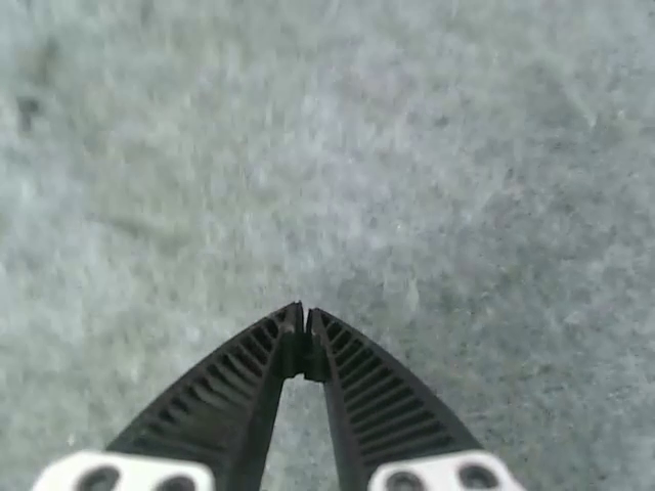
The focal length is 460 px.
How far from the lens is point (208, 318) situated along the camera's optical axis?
15.4cm

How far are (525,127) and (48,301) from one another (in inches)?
6.95

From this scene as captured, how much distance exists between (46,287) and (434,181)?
0.138m

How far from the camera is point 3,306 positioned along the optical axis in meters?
0.154

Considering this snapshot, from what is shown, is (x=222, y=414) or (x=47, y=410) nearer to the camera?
(x=222, y=414)

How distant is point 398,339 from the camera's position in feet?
0.498

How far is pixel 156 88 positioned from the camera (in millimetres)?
174

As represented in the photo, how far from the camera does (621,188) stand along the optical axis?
16.2 cm

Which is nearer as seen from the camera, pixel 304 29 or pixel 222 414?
pixel 222 414

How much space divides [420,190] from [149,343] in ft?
0.345

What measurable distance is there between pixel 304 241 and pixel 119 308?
2.58 inches

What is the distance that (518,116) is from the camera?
0.555 feet

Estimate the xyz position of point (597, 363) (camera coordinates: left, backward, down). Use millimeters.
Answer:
(-83, -150, 38)

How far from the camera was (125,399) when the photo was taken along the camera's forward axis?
0.487 feet

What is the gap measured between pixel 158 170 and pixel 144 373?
0.231 feet

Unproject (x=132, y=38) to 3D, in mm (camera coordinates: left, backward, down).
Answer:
(80, -180, -81)

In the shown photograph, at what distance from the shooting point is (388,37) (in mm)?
179

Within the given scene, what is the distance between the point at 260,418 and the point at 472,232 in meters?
0.098

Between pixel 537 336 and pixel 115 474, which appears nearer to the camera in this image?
pixel 115 474

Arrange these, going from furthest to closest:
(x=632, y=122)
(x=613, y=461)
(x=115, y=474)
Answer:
(x=632, y=122), (x=613, y=461), (x=115, y=474)

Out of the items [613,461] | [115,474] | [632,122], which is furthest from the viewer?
[632,122]

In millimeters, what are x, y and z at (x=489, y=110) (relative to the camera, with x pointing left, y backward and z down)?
(-55, -170, -50)

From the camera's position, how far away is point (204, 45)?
179 mm
